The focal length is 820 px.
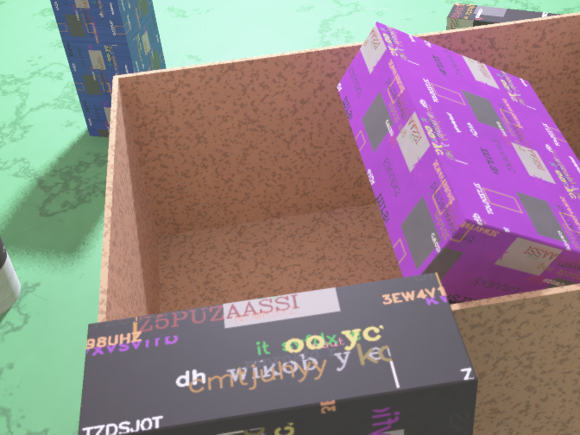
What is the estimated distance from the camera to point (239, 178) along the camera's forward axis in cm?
72.9

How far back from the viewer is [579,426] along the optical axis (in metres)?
0.521

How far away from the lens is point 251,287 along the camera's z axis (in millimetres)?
697

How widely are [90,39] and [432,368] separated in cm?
59.2

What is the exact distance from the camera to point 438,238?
0.454m

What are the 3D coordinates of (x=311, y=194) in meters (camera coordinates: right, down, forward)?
(0.019, -0.021, 0.752)

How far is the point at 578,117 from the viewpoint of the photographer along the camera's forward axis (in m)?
0.736

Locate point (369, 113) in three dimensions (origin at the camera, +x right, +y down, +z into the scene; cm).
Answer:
(5.4, -7.1, 55.9)

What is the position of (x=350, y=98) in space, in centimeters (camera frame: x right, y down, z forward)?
(4.4, -8.5, 59.0)

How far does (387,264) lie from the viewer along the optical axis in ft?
2.312

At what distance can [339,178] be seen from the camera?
0.744m

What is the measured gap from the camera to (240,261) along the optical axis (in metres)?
0.723

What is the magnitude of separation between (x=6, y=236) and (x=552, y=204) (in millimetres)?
513

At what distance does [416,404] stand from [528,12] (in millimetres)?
711

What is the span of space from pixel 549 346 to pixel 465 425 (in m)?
0.133

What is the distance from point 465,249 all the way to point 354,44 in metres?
0.266

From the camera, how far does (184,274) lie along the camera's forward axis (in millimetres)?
718
